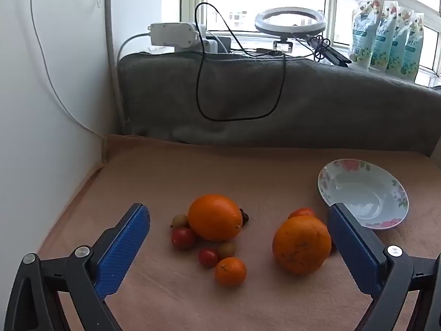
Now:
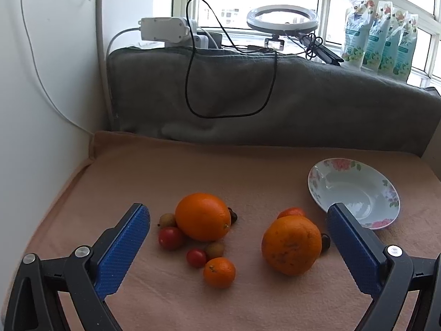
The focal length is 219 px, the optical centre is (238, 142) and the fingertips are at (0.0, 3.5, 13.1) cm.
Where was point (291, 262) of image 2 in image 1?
[301, 262]
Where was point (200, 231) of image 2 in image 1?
[211, 232]
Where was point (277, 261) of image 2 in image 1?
[287, 260]
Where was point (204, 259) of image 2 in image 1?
[216, 258]
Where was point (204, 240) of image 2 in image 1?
[215, 240]
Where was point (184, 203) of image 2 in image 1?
[196, 205]
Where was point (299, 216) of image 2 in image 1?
[309, 216]
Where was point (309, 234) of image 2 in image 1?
[318, 234]
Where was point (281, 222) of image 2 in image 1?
[291, 222]
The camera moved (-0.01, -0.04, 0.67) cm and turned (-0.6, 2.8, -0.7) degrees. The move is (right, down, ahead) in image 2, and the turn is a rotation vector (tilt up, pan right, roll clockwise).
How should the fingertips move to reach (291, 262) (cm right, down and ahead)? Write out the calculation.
In image 1: (301, 262)
Lens distortion: too large to triangulate
Estimated depth ≈ 21.8 cm
Right of the camera ≈ 6.0 cm
Down from the camera ≈ 13.7 cm
From the fingertips = (right, down, depth) − fingertips = (6.0, 13.7, 21.8) − (0.0, 3.5, 13.1) = (6.0, 10.2, 8.7) cm
Is that point where the fingertips would close? no
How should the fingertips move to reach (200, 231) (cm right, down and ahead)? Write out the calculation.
In image 1: (211, 232)
Lens distortion: small
Corrected for the turn = (211, 232) rotated by (0.6, -2.8, 0.7) degrees = (199, 230)
Parallax in x = 199 − 200 = -1 px, too small to triangulate
Estimated depth ≈ 25.2 cm
Right of the camera ≈ -4.7 cm
Down from the camera ≈ 11.0 cm
From the fingertips = (right, down, depth) − fingertips = (-4.7, 11.0, 25.2) − (0.0, 3.5, 13.1) = (-4.7, 7.5, 12.1) cm
Is that point where the fingertips would close? no
